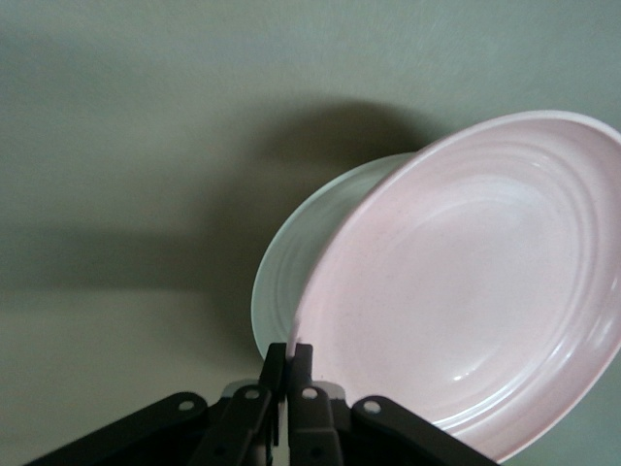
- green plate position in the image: x=291, y=281
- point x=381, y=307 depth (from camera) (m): 0.190
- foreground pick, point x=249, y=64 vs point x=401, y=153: point x=249, y=64
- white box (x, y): white box not visible
